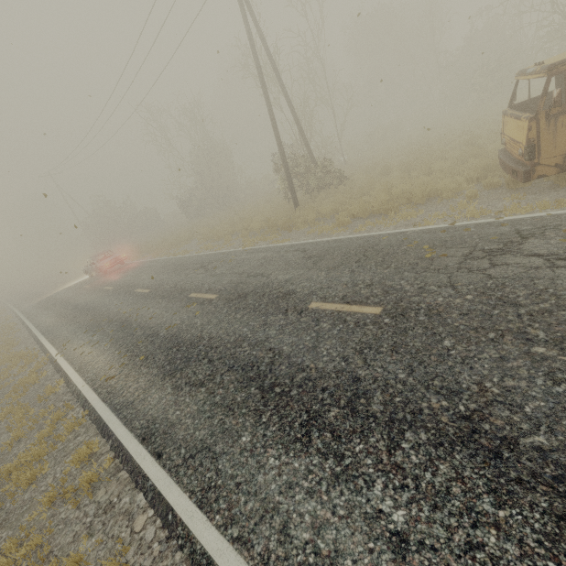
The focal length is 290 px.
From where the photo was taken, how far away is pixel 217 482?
3.36 metres

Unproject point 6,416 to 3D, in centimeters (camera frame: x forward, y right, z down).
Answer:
(749, -703, 339)

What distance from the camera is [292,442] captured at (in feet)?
11.1

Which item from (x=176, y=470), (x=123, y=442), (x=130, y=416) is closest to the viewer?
(x=176, y=470)

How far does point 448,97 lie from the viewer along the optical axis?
89.1ft

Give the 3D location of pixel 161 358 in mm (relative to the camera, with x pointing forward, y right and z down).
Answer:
(6438, -2663, 1656)

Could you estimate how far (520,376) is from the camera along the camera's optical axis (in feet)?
9.72

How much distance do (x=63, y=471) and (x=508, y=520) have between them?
5.85 metres

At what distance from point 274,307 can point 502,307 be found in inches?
157

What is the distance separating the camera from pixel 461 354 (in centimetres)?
346

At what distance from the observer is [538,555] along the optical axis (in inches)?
76.0

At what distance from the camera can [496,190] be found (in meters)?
8.04

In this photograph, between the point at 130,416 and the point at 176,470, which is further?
the point at 130,416

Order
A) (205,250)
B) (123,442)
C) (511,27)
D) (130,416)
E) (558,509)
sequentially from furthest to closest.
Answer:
(511,27) > (205,250) > (130,416) > (123,442) > (558,509)

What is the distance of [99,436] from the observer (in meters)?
5.21

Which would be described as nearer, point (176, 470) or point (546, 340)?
point (546, 340)

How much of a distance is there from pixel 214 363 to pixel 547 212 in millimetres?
7036

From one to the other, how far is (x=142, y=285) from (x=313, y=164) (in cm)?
1109

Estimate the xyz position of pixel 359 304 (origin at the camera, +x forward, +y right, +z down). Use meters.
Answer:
(5.20, 1.36, 0.38)

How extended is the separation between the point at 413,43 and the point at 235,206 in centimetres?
2797

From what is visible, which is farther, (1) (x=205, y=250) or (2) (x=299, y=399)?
(1) (x=205, y=250)
